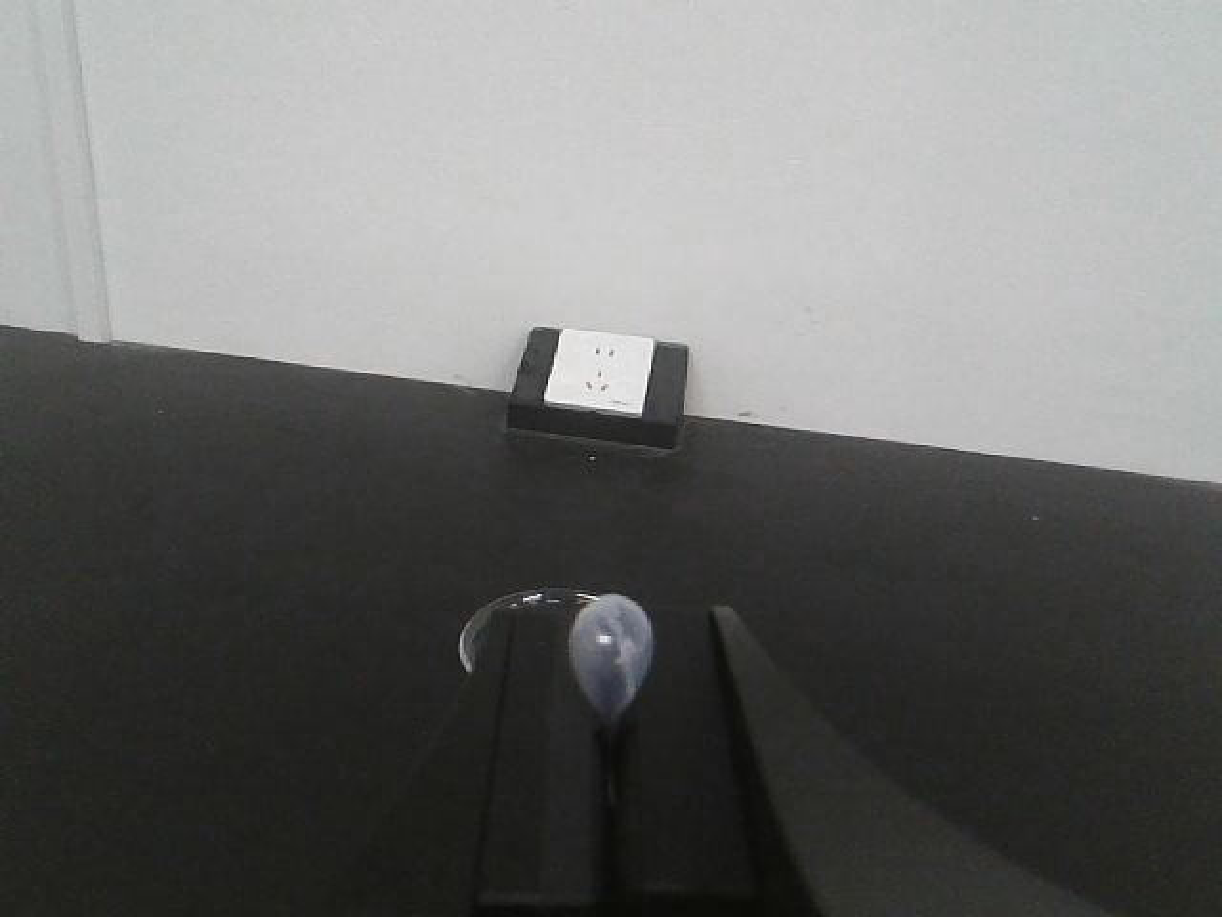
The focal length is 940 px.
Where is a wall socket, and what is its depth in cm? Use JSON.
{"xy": [600, 371], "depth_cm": 80.8}
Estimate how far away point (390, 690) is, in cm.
46.1
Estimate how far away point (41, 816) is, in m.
0.372
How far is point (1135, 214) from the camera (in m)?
0.743
